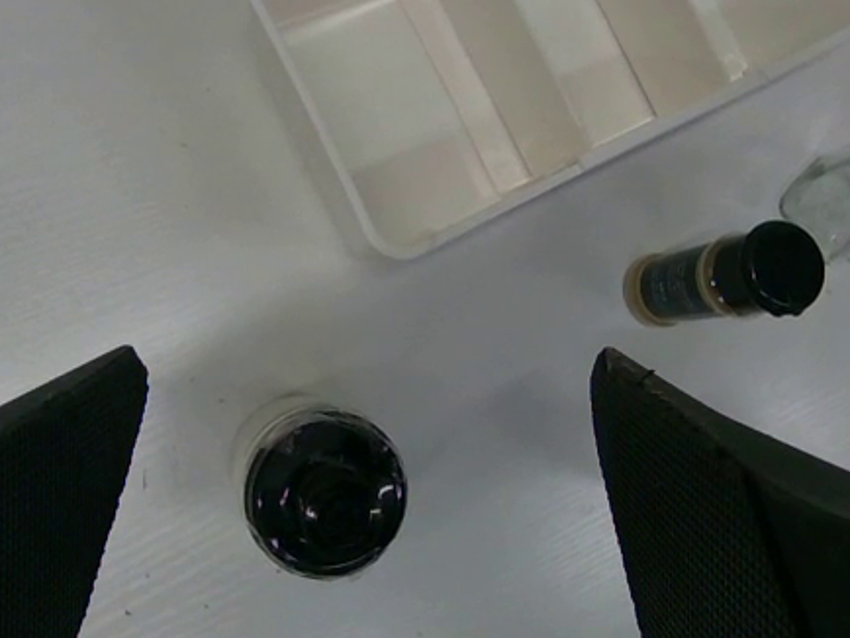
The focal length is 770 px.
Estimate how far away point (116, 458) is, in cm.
13.4
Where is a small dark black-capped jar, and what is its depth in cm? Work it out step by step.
Location: (766, 271)
Opposite edges: (721, 239), (727, 315)
Size in the image = sqrt((727 - 721)**2 + (315 - 239)**2) = 76 px
Physical size ~ 3.5 cm
Depth = focal length * physical size / size in the image = 770 * 3.5 / 76 = 35.5 cm
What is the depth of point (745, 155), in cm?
45.1
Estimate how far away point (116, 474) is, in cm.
13.5
